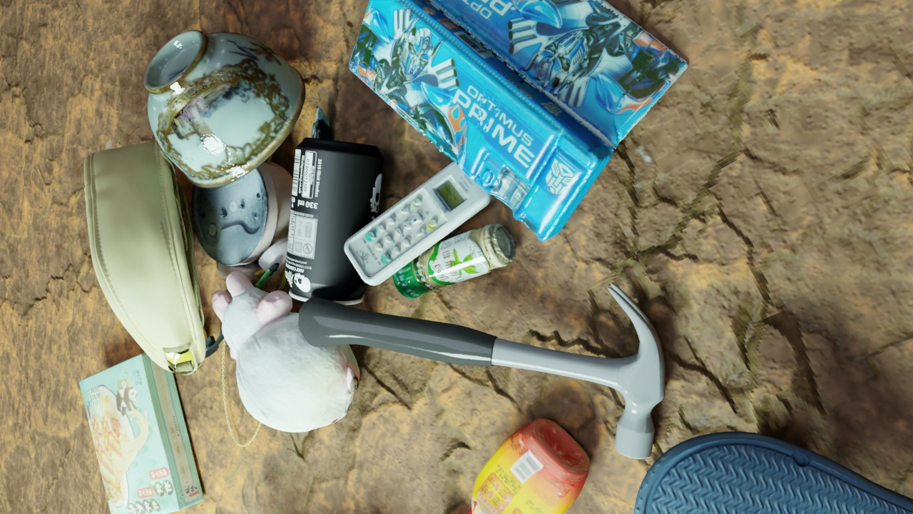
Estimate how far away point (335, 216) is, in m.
0.57
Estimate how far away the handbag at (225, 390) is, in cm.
73.2
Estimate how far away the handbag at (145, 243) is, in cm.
68.7
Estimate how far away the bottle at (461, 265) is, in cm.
56.9
